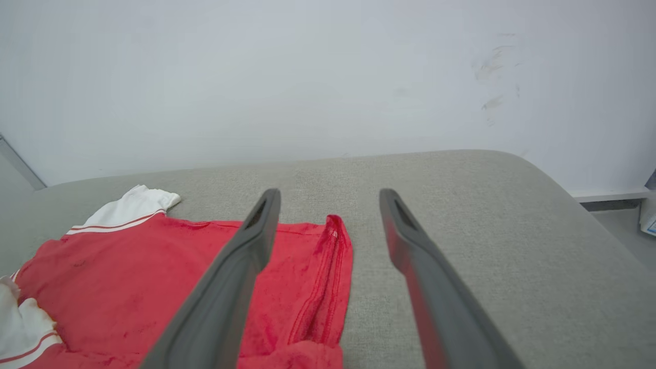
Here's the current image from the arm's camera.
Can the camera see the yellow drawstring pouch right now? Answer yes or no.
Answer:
No
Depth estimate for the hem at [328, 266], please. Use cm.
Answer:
26.5 cm
